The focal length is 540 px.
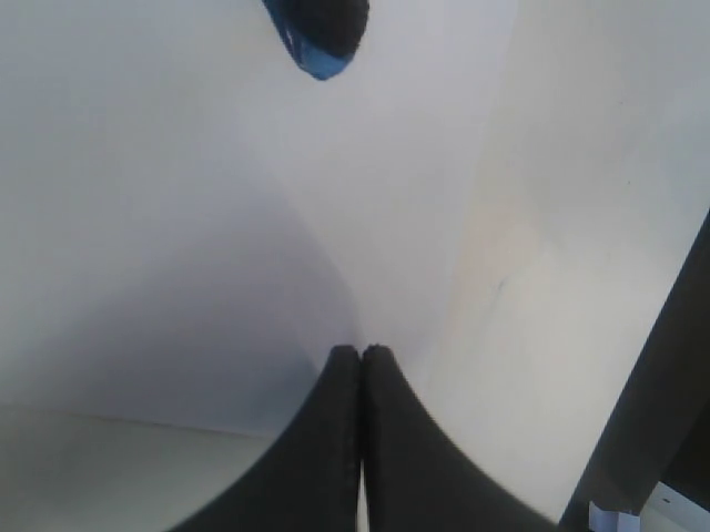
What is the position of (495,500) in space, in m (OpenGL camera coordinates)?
(0.017, -0.031, -0.066)

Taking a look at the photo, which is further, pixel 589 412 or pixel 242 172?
pixel 589 412

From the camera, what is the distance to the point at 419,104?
0.14 meters

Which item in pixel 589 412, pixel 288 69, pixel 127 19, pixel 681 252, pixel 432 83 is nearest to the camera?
pixel 127 19

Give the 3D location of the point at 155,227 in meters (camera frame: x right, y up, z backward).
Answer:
(-0.035, 0.002, -0.097)

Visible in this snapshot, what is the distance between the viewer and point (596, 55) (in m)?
0.20

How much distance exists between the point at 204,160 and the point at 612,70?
6.87 inches

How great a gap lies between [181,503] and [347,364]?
0.04 meters

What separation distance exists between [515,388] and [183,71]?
0.13 m

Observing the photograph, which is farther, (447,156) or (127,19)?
(447,156)

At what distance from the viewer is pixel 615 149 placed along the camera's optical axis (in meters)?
0.21

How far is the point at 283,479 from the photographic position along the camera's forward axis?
0.07 meters

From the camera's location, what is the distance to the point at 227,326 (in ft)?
0.35

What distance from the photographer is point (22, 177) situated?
85mm

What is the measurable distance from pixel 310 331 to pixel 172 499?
4.0 cm

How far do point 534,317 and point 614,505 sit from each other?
0.31m

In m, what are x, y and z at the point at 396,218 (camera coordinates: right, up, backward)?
(0.011, 0.006, -0.136)

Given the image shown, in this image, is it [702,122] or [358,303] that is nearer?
[358,303]

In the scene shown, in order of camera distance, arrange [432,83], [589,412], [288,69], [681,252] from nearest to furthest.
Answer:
[288,69]
[432,83]
[589,412]
[681,252]

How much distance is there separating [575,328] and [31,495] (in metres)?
0.17

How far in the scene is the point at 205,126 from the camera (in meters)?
0.10

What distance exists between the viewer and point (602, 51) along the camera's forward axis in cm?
20.6

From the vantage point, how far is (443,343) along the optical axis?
0.486 feet
